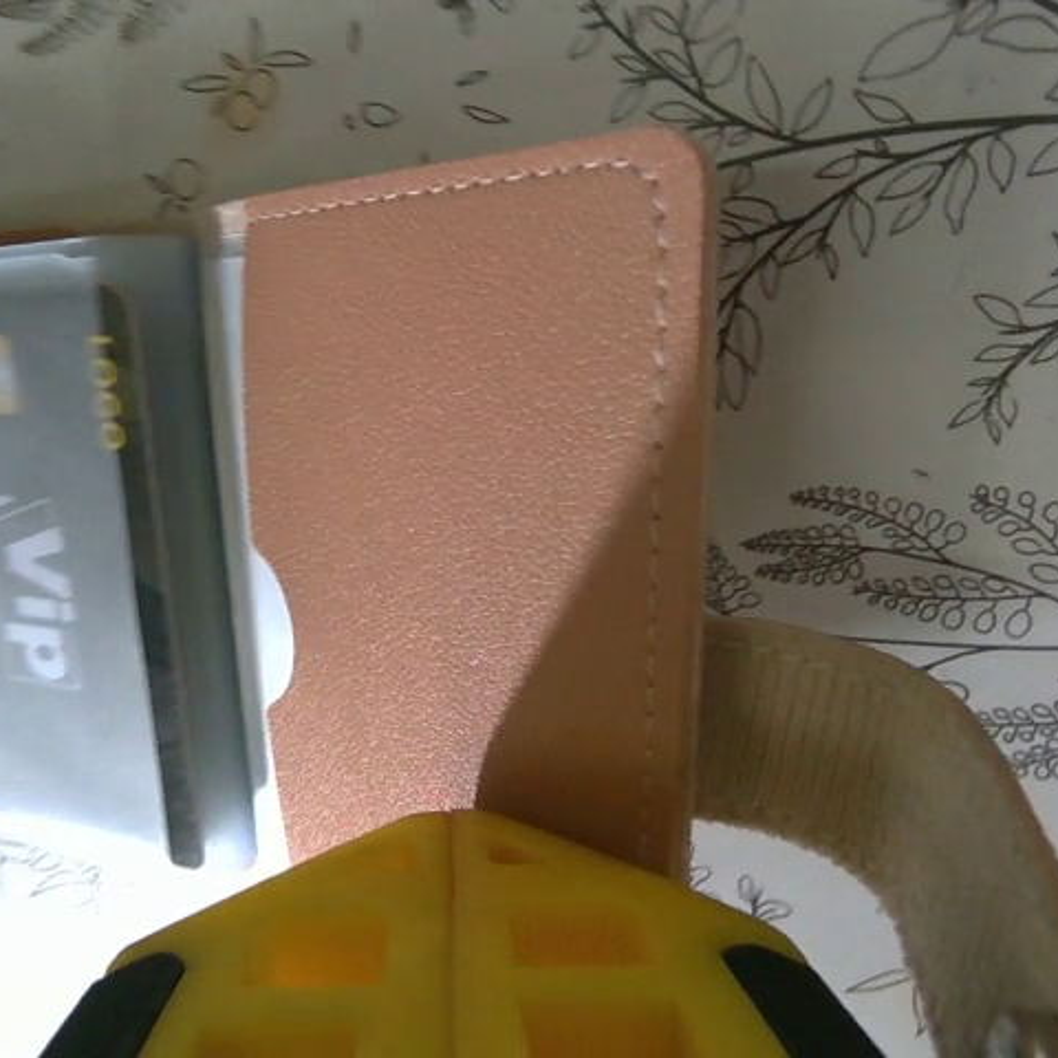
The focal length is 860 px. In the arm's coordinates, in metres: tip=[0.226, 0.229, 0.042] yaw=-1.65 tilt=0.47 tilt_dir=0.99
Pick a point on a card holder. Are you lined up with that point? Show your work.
Card holder: pixel (457, 441)
Going straight down, the gripper lands at: (537, 737)
Offset right in the image ≈ 0.000 m
Offset up in the image ≈ 0.045 m
Image right, in the arm's axes = (cos(yaw), sin(yaw)) = (cos(-1.65), sin(-1.65)) = (-0.079, -0.997)
Image up, in the arm's axes = (-sin(yaw), cos(yaw)) = (0.997, -0.079)
Move = offset right × image right + offset up × image up = 0.000 × (-0.079, -0.997) + 0.045 × (0.997, -0.079) = (0.045, -0.004) m
Target = tip + move = (0.226, 0.229) + (0.045, -0.004) = (0.271, 0.225) m
Distance to move = √(0.045² + (-0.004)²) = 0.045 m
Lined up (within 0.02 m)? 0.045 ≥ 0.02, so no
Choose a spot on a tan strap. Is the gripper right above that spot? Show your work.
Tan strap: pixel (832, 772)
Going straight down, the gripper lands at: (537, 737)
Offset right in the image ≈ 0.037 m
Offset up in the image ≈ 0.017 m (measured in the arm's xy plane; from this camera angle, the point appears below the landing spot)
Image right, in the arm's axes = (cos(yaw), sin(yaw)) = (cos(-1.65), sin(-1.65)) = (-0.079, -0.997)
Image up, in the arm's axes = (-sin(yaw), cos(yaw)) = (0.997, -0.079)
Move = offset right × image right + offset up × image up = 0.037 × (-0.079, -0.997) + 0.017 × (0.997, -0.079) = (0.014, -0.038) m
Target = tip + move = (0.226, 0.229) + (0.014, -0.038) = (0.240, 0.191) m
Distance to move = √(0.014² + (-0.038)²) = 0.040 m
Lined up (within 0.02 m)? 0.040 ≥ 0.02, so no
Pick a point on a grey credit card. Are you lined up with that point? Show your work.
Grey credit card: pixel (18, 598)
Going straight down, the gripper lands at: (537, 737)
Offset right in the image ≈ -0.078 m
Offset up in the image ≈ 0.017 m
Image right, in the arm's axes = (cos(yaw), sin(yaw)) = (cos(-1.65), sin(-1.65)) = (-0.079, -0.997)
Image up, in the arm's axes = (-sin(yaw), cos(yaw)) = (0.997, -0.079)
Move = offset right × image right + offset up × image up = -0.078 × (-0.079, -0.997) + 0.017 × (0.997, -0.079) = (0.023, 0.076) m
Target = tip + move = (0.226, 0.229) + (0.023, 0.076) = (0.249, 0.305) m
Distance to move = √(0.023² + 0.076²) = 0.079 m
Lined up (within 0.02 m)? 0.079 ≥ 0.02, so no
